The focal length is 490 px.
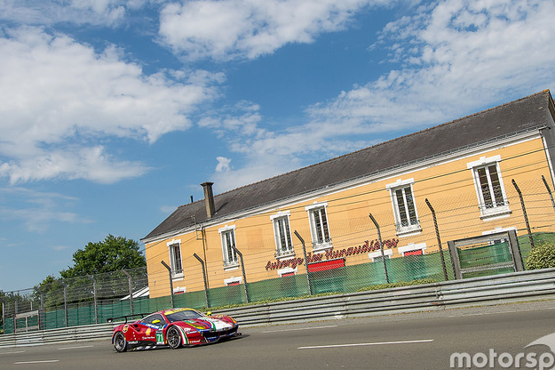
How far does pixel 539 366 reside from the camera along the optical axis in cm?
586

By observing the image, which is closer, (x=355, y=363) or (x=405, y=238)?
(x=355, y=363)

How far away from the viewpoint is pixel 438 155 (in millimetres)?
25135

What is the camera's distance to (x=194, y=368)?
9910mm

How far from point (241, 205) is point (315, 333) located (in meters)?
23.0

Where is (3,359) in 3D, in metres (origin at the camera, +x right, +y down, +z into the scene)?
(-10.04, 6.41, 19.08)

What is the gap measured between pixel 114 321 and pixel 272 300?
959 cm

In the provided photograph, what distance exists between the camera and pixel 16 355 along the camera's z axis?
2098 centimetres

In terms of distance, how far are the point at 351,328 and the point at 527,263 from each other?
6.38 m

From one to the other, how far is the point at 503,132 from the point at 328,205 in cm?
1089

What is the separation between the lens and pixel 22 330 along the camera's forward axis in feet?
103

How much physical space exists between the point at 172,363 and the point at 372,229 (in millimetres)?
17438

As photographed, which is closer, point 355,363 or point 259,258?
point 355,363

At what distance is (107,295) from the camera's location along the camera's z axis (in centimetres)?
2705

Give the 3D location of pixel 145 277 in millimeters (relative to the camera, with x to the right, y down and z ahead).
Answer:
(-6776, 4720, 26050)

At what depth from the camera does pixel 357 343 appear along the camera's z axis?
9.82m

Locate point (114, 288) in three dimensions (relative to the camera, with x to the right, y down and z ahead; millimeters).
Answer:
(-8455, 5364, 26429)

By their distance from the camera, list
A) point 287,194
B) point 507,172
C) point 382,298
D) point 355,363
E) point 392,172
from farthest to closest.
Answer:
point 287,194, point 392,172, point 507,172, point 382,298, point 355,363

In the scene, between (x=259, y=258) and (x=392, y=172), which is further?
(x=259, y=258)

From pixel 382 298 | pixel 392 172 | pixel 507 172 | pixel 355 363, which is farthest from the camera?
pixel 392 172

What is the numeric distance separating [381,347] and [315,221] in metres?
21.8

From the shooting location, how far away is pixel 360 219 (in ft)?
93.0

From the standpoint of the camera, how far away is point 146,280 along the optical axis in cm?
2657
